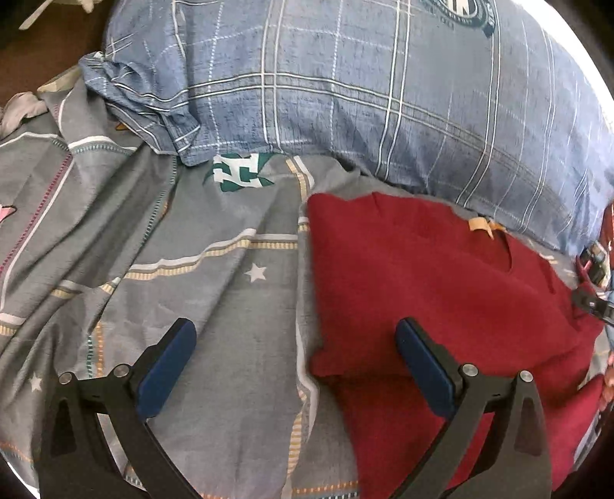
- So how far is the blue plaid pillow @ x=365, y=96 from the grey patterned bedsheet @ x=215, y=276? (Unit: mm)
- 243 mm
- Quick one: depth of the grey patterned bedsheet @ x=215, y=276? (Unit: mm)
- 151 mm
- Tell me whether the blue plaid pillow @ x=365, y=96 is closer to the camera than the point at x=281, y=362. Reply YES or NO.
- NO
